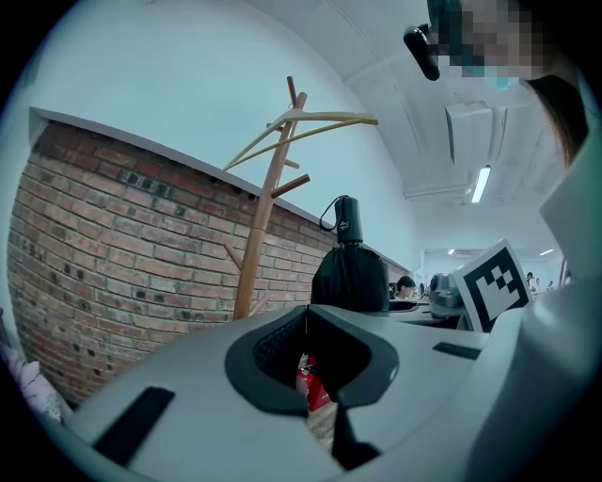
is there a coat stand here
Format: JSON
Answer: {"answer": true}
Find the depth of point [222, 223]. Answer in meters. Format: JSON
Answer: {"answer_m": 0.566}
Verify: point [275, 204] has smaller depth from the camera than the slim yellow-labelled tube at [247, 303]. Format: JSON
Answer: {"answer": null}
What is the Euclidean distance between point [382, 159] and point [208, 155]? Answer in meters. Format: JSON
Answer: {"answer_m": 1.965}
